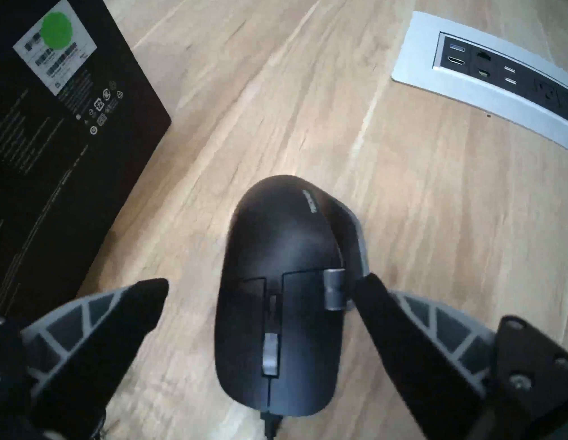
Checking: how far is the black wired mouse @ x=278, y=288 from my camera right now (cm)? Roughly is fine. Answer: 11 centimeters
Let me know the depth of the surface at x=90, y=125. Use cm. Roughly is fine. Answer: 14 centimeters
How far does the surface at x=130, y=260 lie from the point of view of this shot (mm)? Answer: 170 millimeters
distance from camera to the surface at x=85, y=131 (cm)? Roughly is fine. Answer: 14 centimeters
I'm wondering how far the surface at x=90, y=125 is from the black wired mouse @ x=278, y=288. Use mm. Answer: 141 millimeters
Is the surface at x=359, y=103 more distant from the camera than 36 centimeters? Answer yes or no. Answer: no
